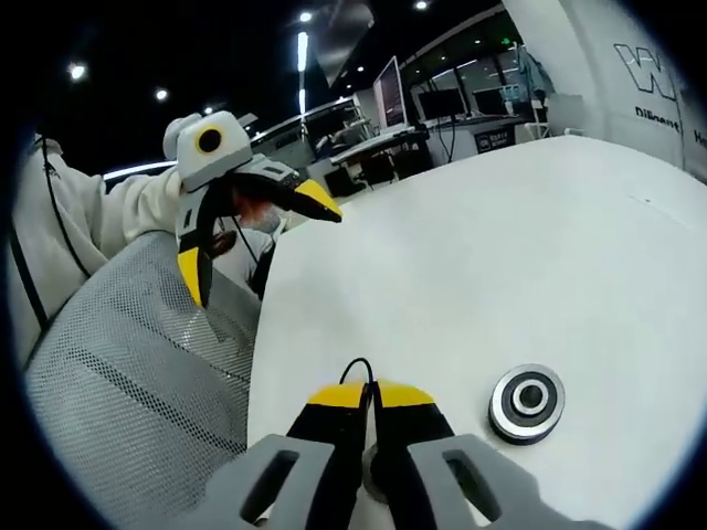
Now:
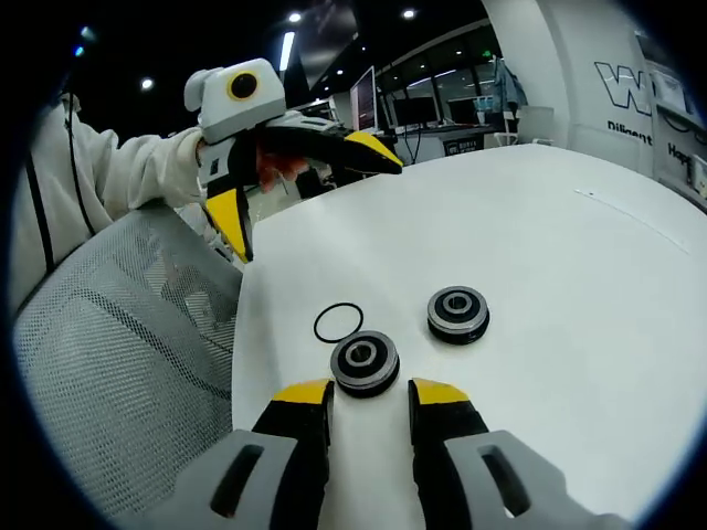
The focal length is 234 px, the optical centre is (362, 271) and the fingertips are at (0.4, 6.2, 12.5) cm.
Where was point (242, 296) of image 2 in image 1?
[262, 320]
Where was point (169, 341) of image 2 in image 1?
[173, 400]
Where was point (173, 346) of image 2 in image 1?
[178, 403]
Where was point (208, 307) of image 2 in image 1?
[222, 333]
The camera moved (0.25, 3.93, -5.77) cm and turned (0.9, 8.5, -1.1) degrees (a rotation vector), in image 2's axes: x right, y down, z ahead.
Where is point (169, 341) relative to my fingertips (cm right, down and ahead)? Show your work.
Match in image 1: (173, 400)
Lens distortion: too large to triangulate
Depth ≈ 16.7 cm
Right of the camera ≈ -19.3 cm
Down from the camera ≈ 7.0 cm
From the fingertips = (right, down, depth) - fingertips = (-19.3, 7.0, 16.7) - (0.4, 6.2, 12.5) = (-19.7, 0.8, 4.2) cm
Is that point where the fingertips would close? no
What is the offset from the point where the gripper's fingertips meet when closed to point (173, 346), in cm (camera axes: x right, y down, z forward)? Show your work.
Match in image 1: (178, 403)
Lens distortion: too large to triangulate
Depth ≈ 17.0 cm
Right of the camera ≈ -19.0 cm
Down from the camera ≈ 7.5 cm
From the fingertips = (right, down, depth) - fingertips = (-19.0, 7.5, 17.0) - (0.4, 6.2, 12.5) = (-19.4, 1.3, 4.5) cm
Is that point where the fingertips would close? no
